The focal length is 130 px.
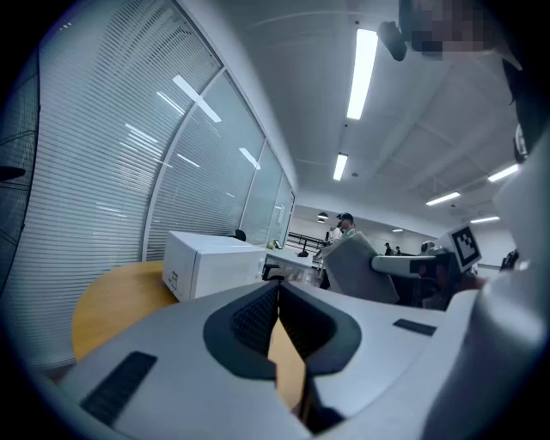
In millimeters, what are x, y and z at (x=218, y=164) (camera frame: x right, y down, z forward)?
(-525, -508, 1080)

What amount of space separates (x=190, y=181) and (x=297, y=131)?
257.6 centimetres

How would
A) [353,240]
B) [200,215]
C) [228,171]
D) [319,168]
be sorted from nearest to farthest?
[353,240]
[200,215]
[228,171]
[319,168]

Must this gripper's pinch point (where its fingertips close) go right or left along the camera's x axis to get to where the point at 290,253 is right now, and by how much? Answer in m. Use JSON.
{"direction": "right", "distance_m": 0.256}

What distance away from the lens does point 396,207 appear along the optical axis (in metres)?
3.554

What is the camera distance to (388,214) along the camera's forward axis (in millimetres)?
3678

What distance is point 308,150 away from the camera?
9.822 ft

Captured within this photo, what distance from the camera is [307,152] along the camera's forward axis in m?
3.063

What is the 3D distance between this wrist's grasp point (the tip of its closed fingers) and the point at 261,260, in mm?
646

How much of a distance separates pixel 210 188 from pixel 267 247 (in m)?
1.432

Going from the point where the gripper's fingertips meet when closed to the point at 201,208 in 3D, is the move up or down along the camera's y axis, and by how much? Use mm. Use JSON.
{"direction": "up", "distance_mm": 153}

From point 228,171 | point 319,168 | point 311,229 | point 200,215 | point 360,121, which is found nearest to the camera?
point 200,215

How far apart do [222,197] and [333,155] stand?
2.938m

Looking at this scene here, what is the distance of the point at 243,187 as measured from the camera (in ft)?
5.058

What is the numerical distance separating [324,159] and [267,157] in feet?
6.386

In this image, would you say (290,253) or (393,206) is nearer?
(290,253)

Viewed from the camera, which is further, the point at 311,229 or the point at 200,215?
the point at 311,229

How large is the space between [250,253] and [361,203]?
456.3 cm

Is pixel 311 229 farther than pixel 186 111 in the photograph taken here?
Yes

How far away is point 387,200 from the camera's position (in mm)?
3653

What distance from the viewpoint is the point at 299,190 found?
4.516 meters

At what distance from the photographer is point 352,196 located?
4060 mm

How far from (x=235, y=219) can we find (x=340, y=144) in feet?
9.150

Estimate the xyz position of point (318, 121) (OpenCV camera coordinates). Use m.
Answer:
(0.831, -1.934, 2.124)

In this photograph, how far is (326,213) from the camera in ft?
15.198

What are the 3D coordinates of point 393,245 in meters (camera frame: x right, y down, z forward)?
(4.891, 1.067, 4.287)

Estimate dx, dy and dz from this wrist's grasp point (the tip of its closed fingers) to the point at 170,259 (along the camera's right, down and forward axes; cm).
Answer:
(-44.8, 11.4, 33.2)
